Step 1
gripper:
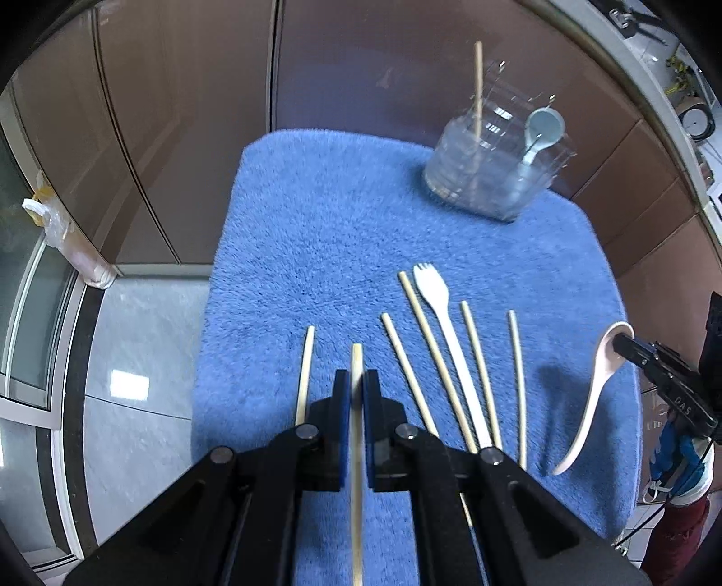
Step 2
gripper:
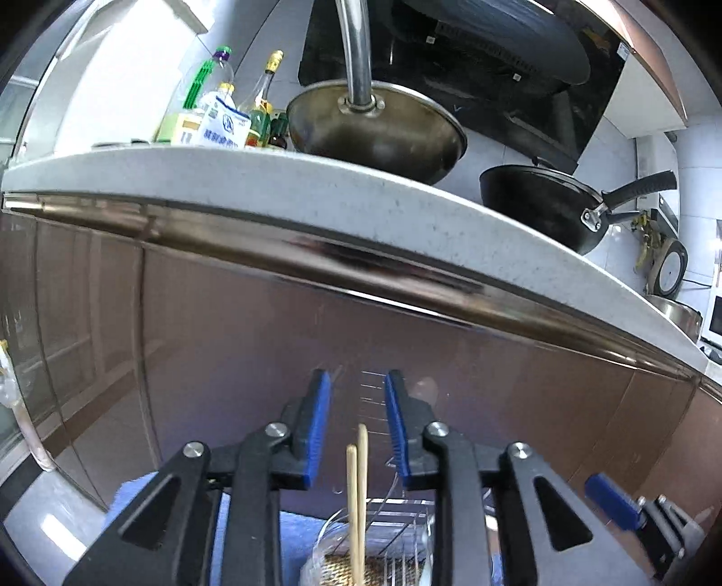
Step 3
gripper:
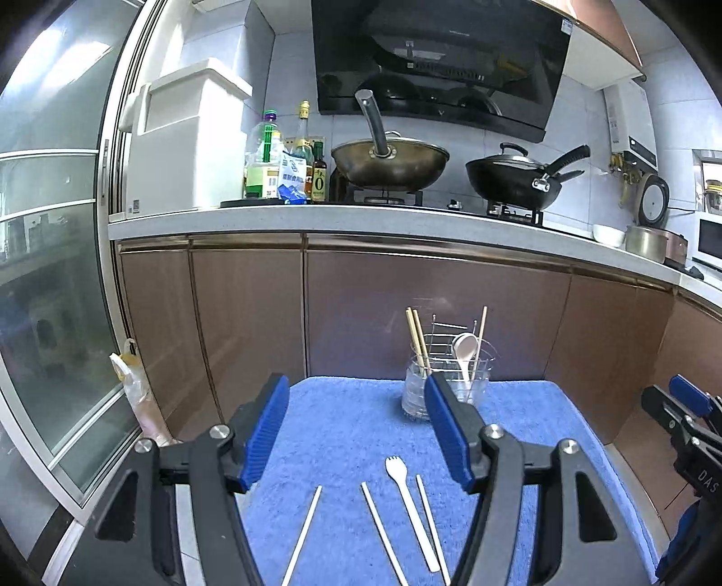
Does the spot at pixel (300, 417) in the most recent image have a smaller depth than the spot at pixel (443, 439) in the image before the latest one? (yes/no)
No.

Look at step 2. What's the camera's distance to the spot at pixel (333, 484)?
23.1 centimetres.

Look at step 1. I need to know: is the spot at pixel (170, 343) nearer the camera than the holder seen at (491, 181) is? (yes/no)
No.

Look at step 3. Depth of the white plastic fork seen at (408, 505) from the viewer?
28.3 centimetres.

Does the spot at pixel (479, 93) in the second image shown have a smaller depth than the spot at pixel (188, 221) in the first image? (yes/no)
No.

